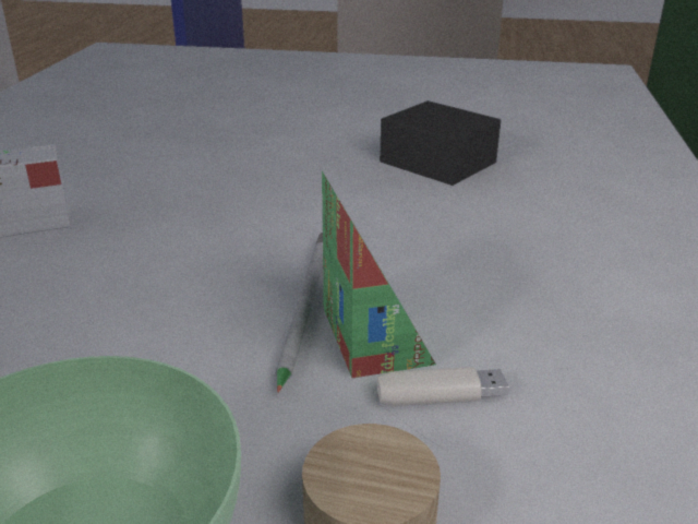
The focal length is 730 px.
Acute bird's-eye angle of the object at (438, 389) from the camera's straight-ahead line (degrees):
84
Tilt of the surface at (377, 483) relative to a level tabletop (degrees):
0
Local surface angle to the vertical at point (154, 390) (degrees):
14
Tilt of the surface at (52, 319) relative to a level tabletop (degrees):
0
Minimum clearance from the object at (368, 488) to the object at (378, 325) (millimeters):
51
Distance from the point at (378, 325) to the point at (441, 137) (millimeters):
217
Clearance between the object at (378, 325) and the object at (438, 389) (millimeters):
9
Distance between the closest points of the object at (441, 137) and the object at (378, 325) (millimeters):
149
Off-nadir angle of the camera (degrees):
60
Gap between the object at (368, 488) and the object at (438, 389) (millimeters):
31
